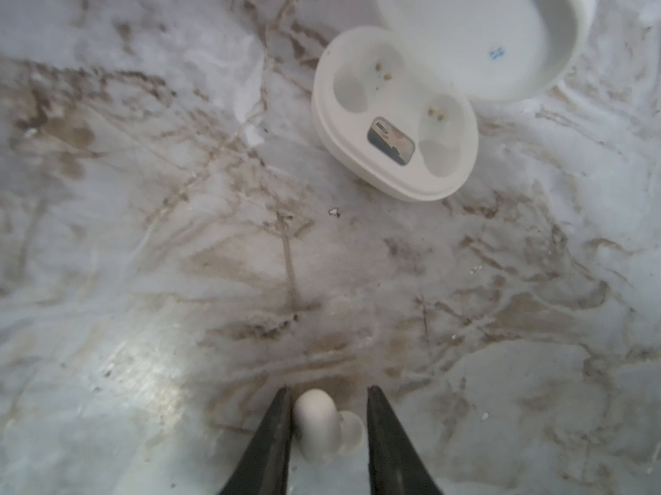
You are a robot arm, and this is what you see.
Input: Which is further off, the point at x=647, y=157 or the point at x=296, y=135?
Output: The point at x=647, y=157.
